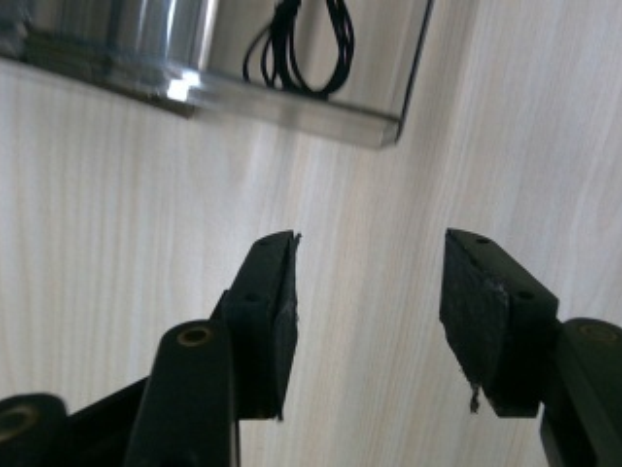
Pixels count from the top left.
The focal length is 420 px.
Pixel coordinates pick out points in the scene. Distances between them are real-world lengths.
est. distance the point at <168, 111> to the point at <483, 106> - 0.149m
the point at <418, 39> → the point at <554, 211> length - 0.103m
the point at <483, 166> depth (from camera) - 0.196m
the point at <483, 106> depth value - 0.192m
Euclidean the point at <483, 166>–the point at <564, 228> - 0.051m
